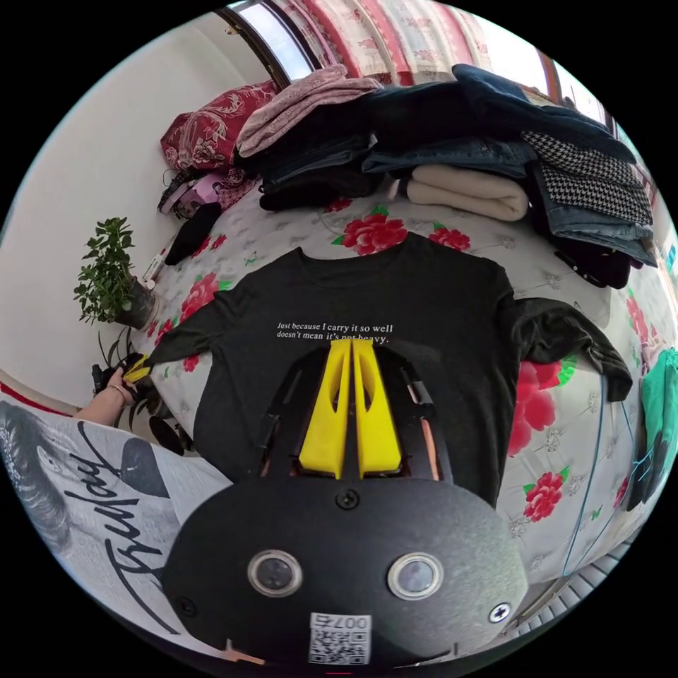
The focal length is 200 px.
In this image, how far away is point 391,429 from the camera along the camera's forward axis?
0.068 metres

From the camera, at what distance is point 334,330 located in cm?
30.6

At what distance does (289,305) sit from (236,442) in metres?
0.260

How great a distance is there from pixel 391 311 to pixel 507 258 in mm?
248

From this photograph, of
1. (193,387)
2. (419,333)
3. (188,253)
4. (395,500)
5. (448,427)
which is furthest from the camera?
(188,253)

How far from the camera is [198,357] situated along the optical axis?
1.312ft

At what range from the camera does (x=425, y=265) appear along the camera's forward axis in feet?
0.971

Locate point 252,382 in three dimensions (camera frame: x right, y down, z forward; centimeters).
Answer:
(-15.0, 6.2, 31.4)

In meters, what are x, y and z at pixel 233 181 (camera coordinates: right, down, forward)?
(-0.504, -0.770, 0.657)

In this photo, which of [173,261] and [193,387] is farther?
[173,261]

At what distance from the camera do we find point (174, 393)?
387 mm

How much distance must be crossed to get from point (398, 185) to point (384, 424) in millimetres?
573

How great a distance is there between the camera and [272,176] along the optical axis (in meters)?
0.420

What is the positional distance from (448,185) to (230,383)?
56.5 cm

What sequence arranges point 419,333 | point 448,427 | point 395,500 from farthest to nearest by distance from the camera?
point 419,333
point 448,427
point 395,500

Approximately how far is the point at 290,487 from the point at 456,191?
0.477 metres

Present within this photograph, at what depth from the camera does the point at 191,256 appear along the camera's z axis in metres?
0.633

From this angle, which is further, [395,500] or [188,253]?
[188,253]

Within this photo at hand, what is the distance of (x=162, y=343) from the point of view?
454 mm

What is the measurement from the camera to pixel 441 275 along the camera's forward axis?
0.280 metres

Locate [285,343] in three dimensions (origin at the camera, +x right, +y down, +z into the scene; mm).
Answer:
(-92, -4, 325)

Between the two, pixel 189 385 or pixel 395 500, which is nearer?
pixel 395 500

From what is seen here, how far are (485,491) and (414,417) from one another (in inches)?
8.90
